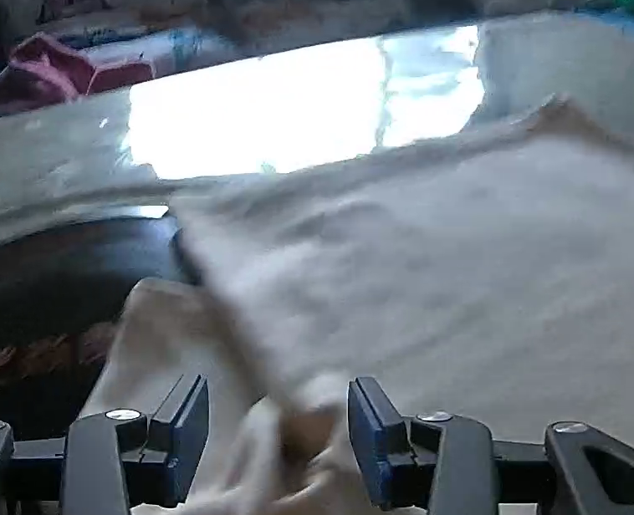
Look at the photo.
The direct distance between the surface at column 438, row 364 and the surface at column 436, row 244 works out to three inches.
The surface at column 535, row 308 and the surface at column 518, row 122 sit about seven inches from each other.
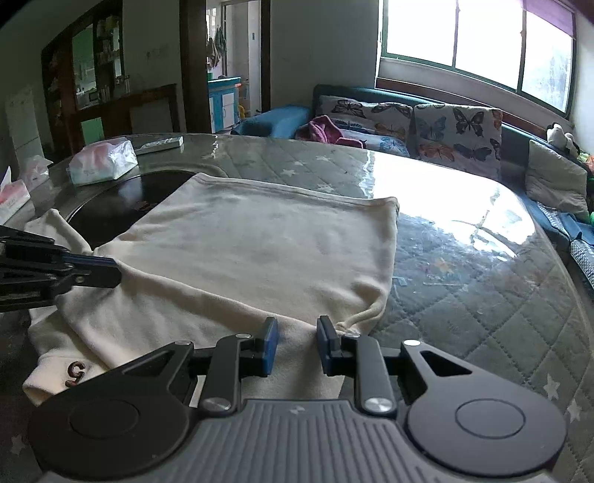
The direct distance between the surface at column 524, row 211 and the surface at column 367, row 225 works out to thirteen inches.
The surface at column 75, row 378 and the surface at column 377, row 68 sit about eighty-five inches from each other.
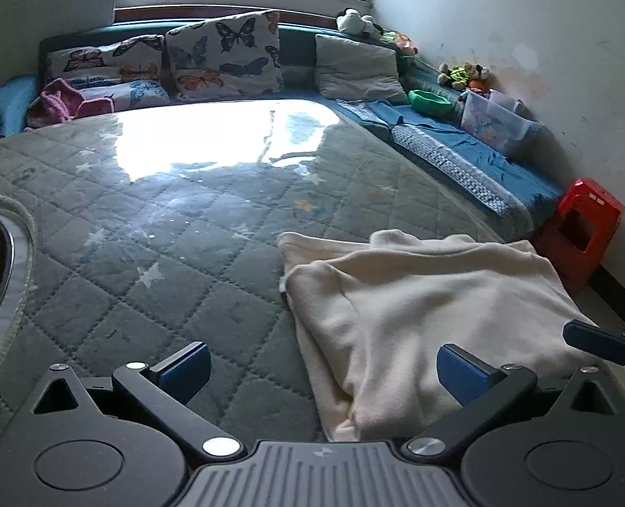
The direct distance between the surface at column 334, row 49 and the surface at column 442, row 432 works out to eighty-six inches.
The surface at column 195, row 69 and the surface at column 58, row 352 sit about sixty-seven inches from each other.
